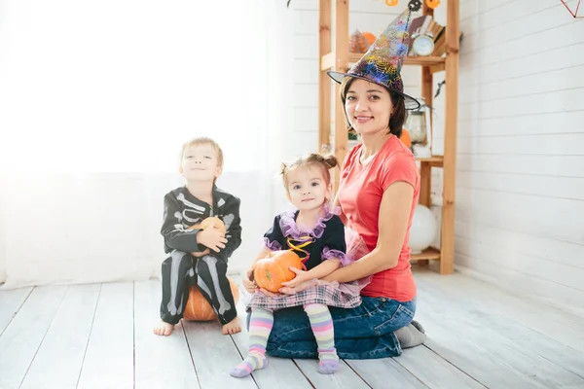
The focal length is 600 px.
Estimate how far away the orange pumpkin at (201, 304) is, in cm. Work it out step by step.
Edges: (185, 308), (239, 296)
Real size: about 23.4 cm
Apparent size = sqrt((239 - 185)^2 + (308 - 296)^2) = 55 px
Distance = focal length * real size / apparent size = 600 * 23.4 / 55 = 255.3 cm
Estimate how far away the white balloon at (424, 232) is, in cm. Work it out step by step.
Edges: (423, 205), (412, 254)
Real size: about 29.1 cm
Apparent size = sqrt((423 - 412)^2 + (254 - 205)^2) = 50 px
Distance = focal length * real size / apparent size = 600 * 29.1 / 50 = 349.2 cm
